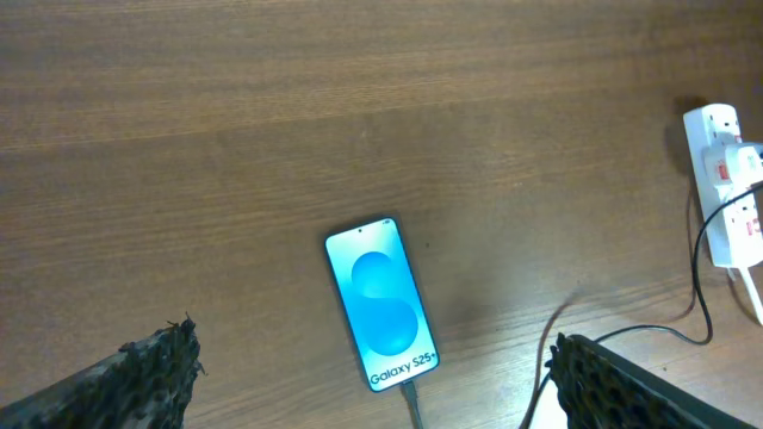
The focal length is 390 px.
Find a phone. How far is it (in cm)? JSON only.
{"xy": [398, 353], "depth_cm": 37.5}
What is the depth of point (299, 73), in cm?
38.6
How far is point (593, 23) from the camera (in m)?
0.484
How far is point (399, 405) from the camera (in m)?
0.381
